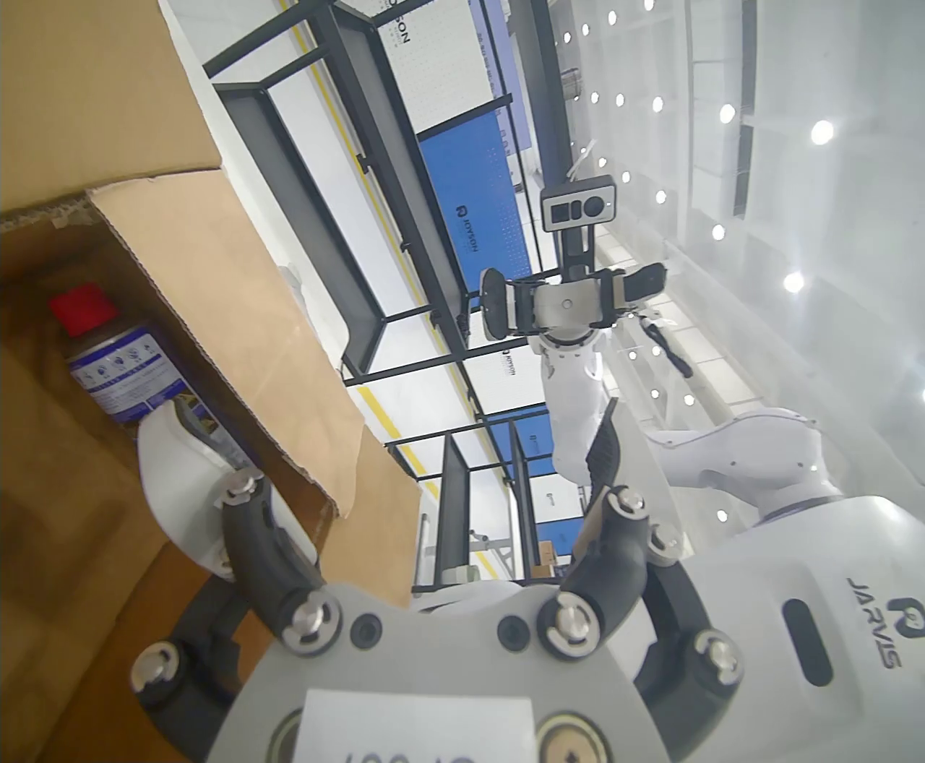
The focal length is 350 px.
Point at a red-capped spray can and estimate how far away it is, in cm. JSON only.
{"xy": [116, 361], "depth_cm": 22.2}
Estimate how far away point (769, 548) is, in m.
0.326
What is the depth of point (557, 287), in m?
0.303
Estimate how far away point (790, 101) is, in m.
2.939
